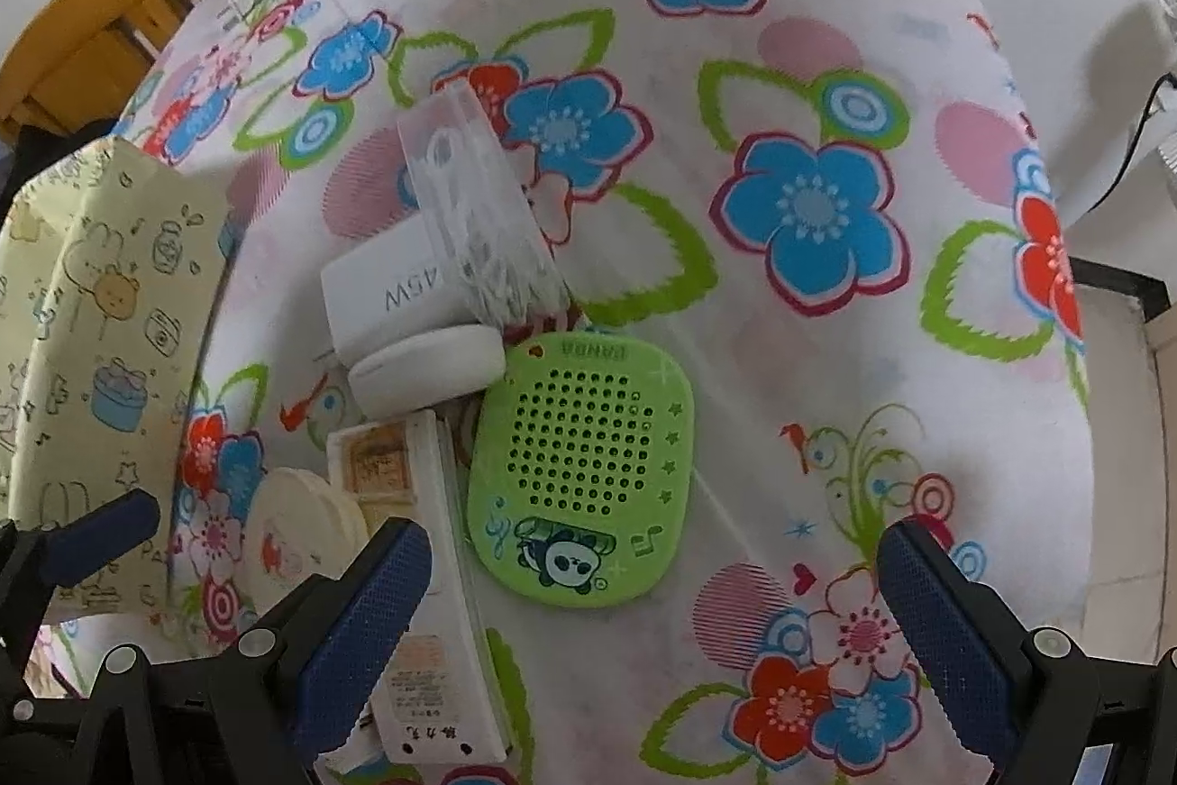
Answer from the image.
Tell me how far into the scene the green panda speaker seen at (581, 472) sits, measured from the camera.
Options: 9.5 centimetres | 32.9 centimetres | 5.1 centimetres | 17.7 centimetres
17.7 centimetres
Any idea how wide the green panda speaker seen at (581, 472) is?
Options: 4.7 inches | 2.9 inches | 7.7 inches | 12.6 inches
2.9 inches
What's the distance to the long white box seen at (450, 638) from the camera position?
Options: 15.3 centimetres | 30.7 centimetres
15.3 centimetres
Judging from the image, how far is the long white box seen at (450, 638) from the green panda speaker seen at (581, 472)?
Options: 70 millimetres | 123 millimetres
70 millimetres
